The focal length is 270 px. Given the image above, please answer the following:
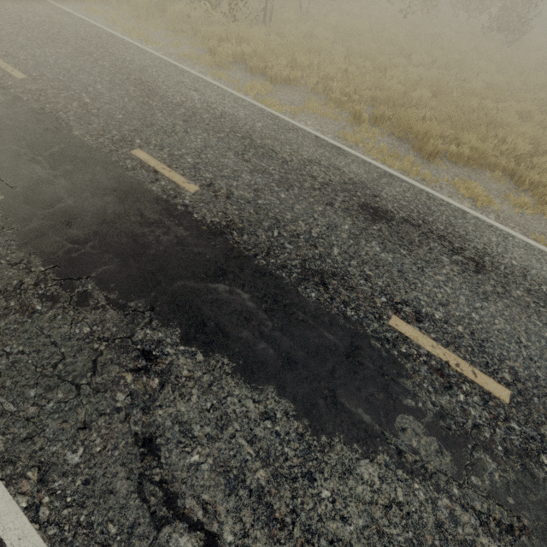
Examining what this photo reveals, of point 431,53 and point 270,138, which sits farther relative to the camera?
point 431,53

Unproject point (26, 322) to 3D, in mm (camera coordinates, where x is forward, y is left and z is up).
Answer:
(2895, 2619, -520)

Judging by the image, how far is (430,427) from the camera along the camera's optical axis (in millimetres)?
2814

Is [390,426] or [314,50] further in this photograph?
[314,50]

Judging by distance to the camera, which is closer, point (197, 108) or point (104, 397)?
point (104, 397)

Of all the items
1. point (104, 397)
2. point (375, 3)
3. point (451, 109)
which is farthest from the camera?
point (375, 3)

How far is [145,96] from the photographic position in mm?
6070

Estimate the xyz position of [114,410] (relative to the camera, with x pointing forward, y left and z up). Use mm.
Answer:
(2545, 1483, -1276)

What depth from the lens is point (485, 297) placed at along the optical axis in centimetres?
400

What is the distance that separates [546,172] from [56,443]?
1115cm

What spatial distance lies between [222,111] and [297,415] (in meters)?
6.39

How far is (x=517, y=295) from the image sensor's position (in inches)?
164

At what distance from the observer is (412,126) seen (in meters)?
7.02

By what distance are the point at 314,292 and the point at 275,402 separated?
1433 mm

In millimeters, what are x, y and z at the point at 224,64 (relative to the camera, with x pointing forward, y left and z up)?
(8305, 1492, 6345)

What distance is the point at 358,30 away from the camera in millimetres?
12188

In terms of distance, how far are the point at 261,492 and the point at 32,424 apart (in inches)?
82.8

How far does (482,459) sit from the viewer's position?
271 centimetres

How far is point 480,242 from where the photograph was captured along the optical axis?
4.86 metres

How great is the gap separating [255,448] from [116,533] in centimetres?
119

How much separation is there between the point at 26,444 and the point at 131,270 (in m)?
1.87

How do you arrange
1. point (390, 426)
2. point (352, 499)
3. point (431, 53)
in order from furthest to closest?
point (431, 53) → point (390, 426) → point (352, 499)

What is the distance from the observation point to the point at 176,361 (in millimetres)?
2857
